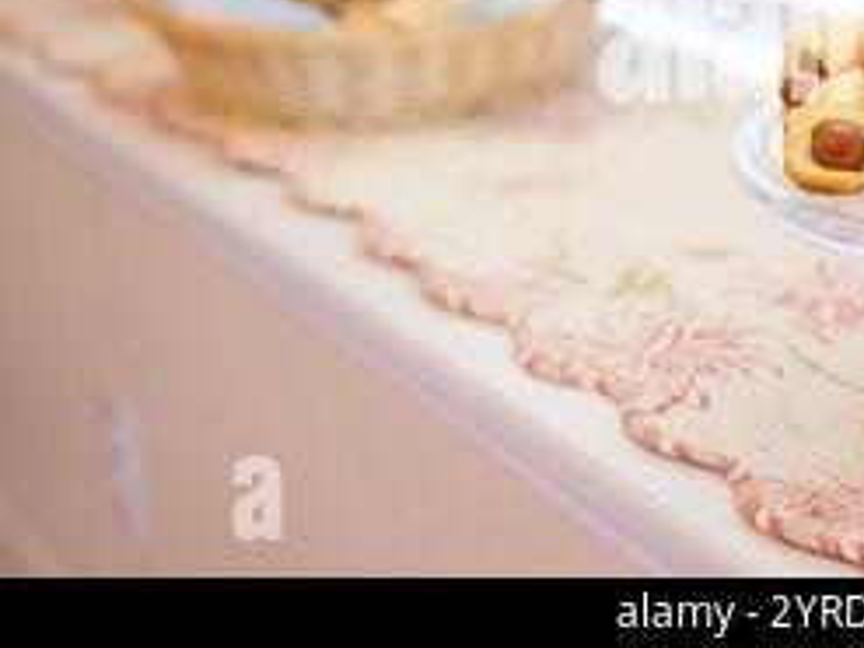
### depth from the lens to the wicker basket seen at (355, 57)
192.4 cm.

